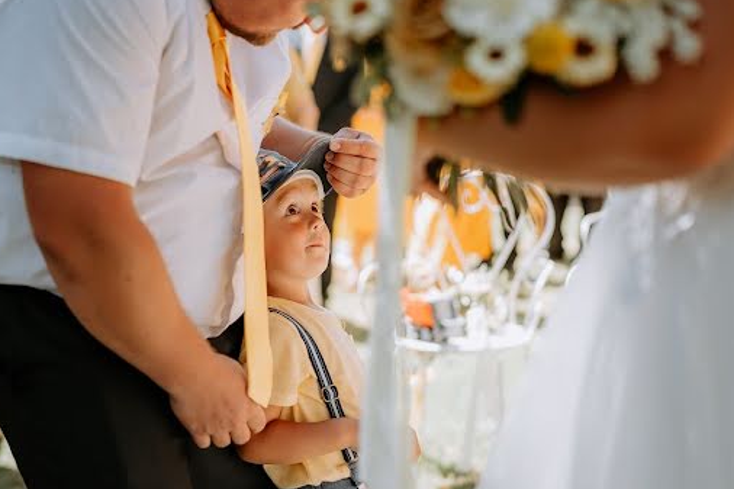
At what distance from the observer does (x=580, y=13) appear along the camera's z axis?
3.92 ft

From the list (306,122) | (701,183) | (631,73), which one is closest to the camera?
(631,73)

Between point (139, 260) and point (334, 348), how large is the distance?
2.68ft

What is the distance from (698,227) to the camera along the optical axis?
142 centimetres

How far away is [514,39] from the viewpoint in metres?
1.19

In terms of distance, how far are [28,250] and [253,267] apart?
1.33 ft

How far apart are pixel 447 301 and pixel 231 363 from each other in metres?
2.93

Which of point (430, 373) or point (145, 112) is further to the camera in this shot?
point (430, 373)

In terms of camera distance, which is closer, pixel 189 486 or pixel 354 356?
pixel 189 486

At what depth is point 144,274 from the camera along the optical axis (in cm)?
192

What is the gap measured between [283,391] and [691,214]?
3.97 feet

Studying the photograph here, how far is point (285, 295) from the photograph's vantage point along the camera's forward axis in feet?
8.86

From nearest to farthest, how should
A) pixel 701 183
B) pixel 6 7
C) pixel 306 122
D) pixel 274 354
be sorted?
pixel 701 183 < pixel 6 7 < pixel 274 354 < pixel 306 122

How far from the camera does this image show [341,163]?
8.43ft

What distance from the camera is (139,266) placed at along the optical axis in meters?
1.91

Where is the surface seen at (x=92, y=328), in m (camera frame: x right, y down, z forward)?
(-0.47, 0.14, 1.98)

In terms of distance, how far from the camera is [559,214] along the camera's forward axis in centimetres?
903

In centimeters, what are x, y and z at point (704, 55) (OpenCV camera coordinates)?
(33, -19, 118)

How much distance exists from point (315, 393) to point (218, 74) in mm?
788

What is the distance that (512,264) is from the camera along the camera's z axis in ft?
29.2

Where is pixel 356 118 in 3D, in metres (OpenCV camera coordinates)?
(-0.08, -0.86, 8.05)

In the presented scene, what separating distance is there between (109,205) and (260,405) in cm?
56

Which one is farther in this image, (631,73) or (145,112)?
(145,112)
